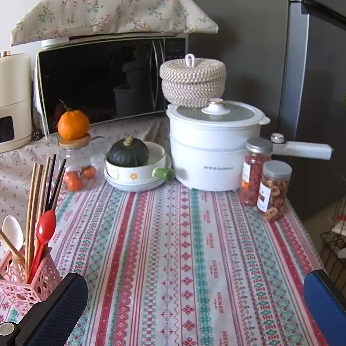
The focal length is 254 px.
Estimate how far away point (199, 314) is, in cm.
34.8
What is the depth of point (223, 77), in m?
0.593
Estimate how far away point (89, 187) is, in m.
0.624
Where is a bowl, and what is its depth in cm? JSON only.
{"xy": [136, 171], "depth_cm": 57.0}
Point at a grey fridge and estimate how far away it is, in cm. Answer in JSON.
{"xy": [317, 67], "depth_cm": 63.0}
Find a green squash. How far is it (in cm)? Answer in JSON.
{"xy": [128, 153], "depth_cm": 58.3}
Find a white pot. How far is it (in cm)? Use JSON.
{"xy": [213, 143], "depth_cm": 53.9}
